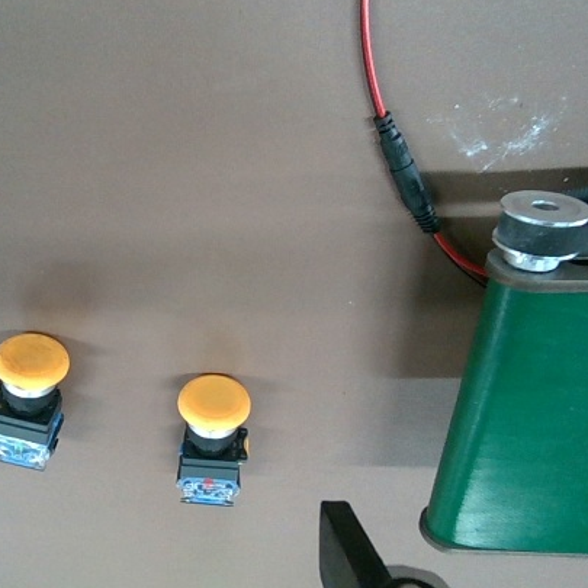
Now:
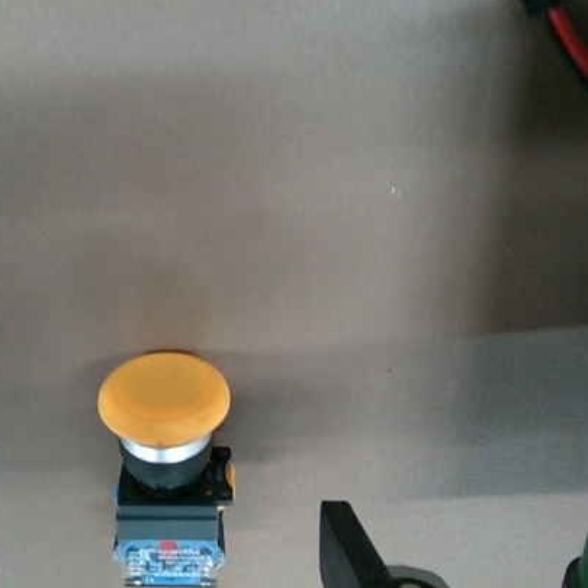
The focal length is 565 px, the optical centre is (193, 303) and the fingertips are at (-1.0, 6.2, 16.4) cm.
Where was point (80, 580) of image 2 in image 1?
[149, 497]
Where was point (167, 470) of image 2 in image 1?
[212, 442]
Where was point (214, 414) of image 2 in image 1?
[241, 416]
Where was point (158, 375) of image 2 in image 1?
[211, 391]
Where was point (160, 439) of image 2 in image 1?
[212, 427]
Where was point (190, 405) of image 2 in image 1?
[229, 410]
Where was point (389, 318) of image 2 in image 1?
[344, 365]
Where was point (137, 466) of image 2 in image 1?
[196, 439]
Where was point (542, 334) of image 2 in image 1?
[433, 380]
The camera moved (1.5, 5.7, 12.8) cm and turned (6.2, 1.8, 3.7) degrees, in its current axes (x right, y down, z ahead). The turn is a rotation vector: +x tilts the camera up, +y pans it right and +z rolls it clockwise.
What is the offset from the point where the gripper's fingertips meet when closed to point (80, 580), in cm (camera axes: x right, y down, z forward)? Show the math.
In image 1: (149, 497)
Lens distortion: small
Without the rotation = (149, 497) rotated by (-6.2, -1.8, -3.7) degrees = (144, 572)
Disparity in x = 144 − 80 = 64 px
Pixels from centre = 144 − 193 = -49 px
Depth = (focal length × move right − pixels from centre × move ahead) ÷ disparity = (565 × 1.5 − (-49) × 12.8) ÷ 64 = (847.5 − (-627.2)) ÷ 64 = 1474.7 ÷ 64 = 23.0 cm
Right of the camera = (x − centre x) × depth ÷ focal length = (80 − 193) × 23.0 ÷ 565 = -4.6 cm
Down from the camera = (y − centre y) × depth ÷ focal length = (580 − 303) × 23.0 ÷ 565 = 11.3 cm
From the fingertips = (right, down, depth) − fingertips = (-4.6, 11.3, 23.0) − (-1.0, 6.2, 16.4) = (-3.6, 5.1, 6.6) cm
Between the fingers? no
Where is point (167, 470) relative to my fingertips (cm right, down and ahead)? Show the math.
In image 1: (212, 442)
Lens distortion: small
Without the rotation = (212, 442) rotated by (-6.2, -1.8, -3.7) degrees = (206, 508)
Disparity in x = 206 − 167 = 39 px
Pixels from centre = 206 − 193 = 13 px
Depth = (focal length × move right − pixels from centre × move ahead) ÷ disparity = (565 × 1.5 − 13 × 12.8) ÷ 39 = (847.5 − 166.4) ÷ 39 = 681.1 ÷ 39 = 17.5 cm
Right of the camera = (x − centre x) × depth ÷ focal length = (167 − 193) × 17.5 ÷ 565 = -0.8 cm
Down from the camera = (y − centre y) × depth ÷ focal length = (470 − 303) × 17.5 ÷ 565 = 5.2 cm
From the fingertips = (right, down, depth) − fingertips = (-0.8, 5.2, 17.5) − (-1.0, 6.2, 16.4) = (0.2, -1.0, 1.1) cm
Between the fingers? maybe
